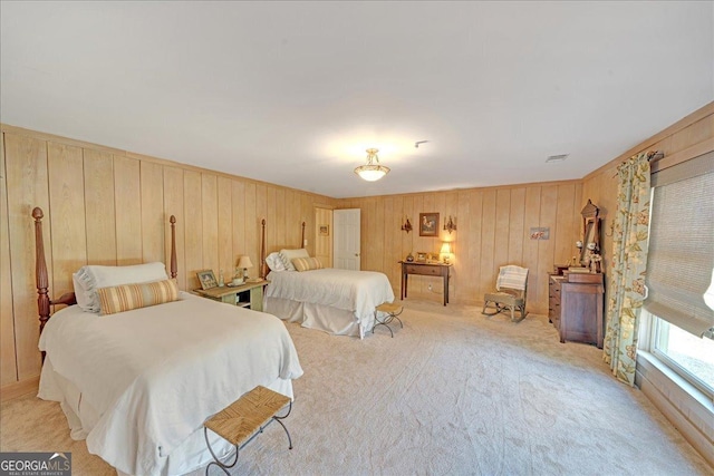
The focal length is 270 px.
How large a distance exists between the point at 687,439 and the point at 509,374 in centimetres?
116

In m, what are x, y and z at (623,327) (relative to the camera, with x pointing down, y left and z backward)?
(0.88, -2.63, -2.62)

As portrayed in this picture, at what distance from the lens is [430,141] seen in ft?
8.58

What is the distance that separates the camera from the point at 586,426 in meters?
2.01

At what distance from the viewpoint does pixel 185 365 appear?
158 cm

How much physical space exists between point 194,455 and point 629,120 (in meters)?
4.01

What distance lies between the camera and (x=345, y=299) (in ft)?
12.2

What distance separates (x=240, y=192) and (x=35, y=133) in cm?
220

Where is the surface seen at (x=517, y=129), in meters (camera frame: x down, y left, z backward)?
(-0.95, -1.41, -2.33)

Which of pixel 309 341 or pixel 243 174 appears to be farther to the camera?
pixel 243 174

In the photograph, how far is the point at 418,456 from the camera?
174 cm

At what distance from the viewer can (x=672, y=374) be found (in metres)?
2.15

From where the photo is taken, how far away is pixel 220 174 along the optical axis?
4035mm

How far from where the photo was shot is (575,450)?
179 cm

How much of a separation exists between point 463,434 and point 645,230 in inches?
96.1

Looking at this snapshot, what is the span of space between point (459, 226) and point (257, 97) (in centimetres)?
463

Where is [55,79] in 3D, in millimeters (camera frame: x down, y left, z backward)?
(-949, 1808, -1589)

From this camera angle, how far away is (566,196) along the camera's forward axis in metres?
4.50

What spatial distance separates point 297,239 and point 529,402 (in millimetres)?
4524

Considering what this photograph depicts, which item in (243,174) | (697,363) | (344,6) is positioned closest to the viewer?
(344,6)

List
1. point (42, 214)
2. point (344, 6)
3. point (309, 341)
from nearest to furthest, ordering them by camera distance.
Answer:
1. point (344, 6)
2. point (42, 214)
3. point (309, 341)

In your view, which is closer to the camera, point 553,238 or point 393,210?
point 553,238

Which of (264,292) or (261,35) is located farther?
(264,292)
